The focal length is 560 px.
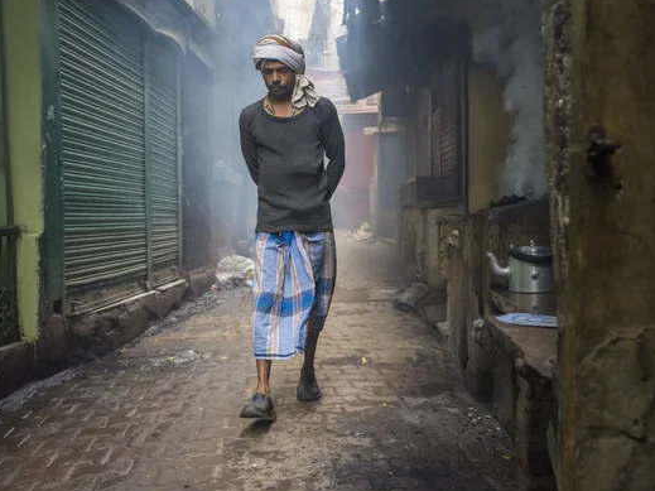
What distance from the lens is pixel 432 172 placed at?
865 cm

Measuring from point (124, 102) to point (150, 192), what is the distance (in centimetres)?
121

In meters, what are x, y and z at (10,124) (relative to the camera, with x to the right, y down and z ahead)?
(-2.46, -0.94, 4.37)

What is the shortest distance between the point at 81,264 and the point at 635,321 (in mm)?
4732

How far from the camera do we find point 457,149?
654 cm

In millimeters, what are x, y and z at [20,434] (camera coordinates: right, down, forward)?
(-1774, 1095, 3260)

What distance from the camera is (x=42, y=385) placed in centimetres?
422

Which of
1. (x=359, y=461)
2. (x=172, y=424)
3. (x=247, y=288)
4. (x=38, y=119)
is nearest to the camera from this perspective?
(x=359, y=461)

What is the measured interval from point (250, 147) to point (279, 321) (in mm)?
1154

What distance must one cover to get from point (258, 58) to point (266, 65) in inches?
2.5

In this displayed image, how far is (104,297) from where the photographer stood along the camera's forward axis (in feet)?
18.3

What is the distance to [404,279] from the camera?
415 inches

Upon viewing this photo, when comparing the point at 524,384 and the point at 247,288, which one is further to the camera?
the point at 247,288

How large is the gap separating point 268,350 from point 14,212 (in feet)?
8.15

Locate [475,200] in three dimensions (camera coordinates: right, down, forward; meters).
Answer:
(1.53, -0.47, 5.78)

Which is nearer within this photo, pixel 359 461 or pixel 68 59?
pixel 359 461

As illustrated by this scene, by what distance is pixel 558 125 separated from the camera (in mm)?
1600

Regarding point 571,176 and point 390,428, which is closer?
point 571,176

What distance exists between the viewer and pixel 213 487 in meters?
2.54

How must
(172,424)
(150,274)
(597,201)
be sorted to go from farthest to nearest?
1. (150,274)
2. (172,424)
3. (597,201)

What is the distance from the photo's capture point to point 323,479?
2.62 meters

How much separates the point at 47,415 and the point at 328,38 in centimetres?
4403

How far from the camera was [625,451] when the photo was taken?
1.54 metres
